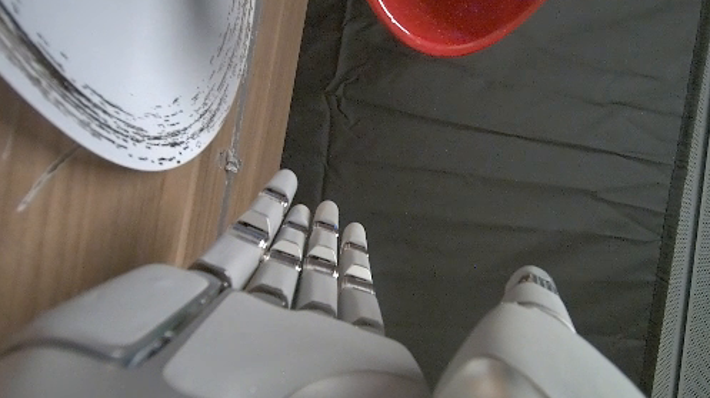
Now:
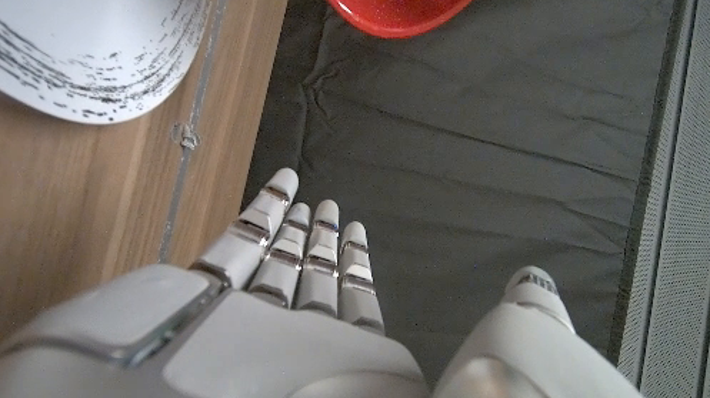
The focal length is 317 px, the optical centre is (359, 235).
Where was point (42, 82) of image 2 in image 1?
[129, 140]
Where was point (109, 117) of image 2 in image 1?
[177, 160]
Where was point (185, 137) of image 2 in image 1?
[228, 162]
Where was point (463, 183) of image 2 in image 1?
[489, 178]
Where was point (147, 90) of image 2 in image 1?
[203, 127]
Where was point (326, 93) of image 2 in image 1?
[348, 99]
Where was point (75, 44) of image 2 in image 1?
[147, 98]
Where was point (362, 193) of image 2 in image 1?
[386, 194]
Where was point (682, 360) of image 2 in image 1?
out of view
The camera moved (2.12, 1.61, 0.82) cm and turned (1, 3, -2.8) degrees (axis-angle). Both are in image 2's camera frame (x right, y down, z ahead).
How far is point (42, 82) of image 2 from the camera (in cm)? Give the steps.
In image 1: (129, 140)
Lens distortion: small, but non-square pixels can throw off triangulation
Depth ~ 13.2 cm
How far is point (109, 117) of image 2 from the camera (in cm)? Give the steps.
In image 1: (177, 160)
Lens distortion: small, but non-square pixels can throw off triangulation
Depth ~ 17.0 cm
